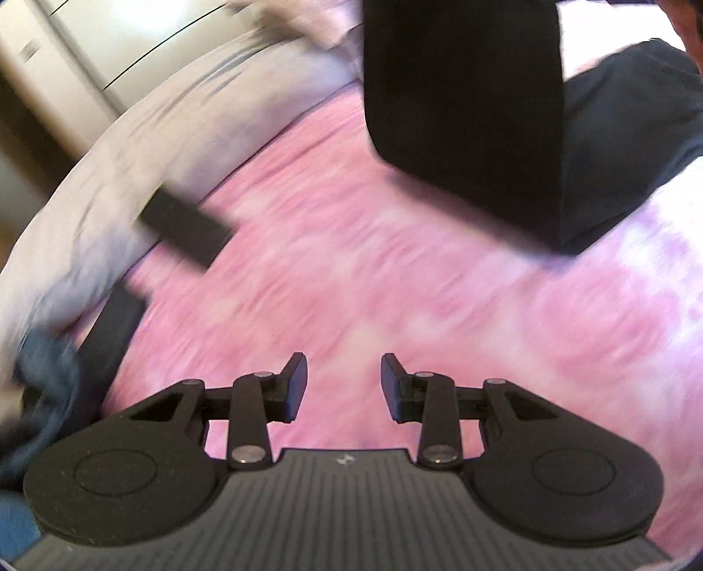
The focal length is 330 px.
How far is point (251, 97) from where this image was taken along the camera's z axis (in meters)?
0.429

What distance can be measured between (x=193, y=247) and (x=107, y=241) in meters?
0.159

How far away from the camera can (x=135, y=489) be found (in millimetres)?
43

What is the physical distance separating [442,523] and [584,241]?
0.984 ft

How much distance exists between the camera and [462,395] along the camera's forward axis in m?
0.098

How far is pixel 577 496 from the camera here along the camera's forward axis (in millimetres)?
41

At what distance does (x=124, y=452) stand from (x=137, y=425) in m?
0.011

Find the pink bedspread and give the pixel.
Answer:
[351,286]

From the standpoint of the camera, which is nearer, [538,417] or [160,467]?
[160,467]

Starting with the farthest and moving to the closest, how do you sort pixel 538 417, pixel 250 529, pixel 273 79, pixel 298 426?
pixel 273 79 → pixel 298 426 → pixel 538 417 → pixel 250 529

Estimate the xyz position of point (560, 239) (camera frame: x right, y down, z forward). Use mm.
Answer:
(186, -45, 244)

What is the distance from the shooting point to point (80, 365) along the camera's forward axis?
0.308m

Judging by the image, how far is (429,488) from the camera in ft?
0.169

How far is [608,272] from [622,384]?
0.105 metres

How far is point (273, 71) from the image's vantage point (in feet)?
1.435

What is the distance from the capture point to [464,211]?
31.2 cm

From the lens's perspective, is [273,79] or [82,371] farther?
[273,79]

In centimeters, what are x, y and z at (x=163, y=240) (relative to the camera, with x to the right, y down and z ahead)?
(-26.0, -7.0, 39.9)
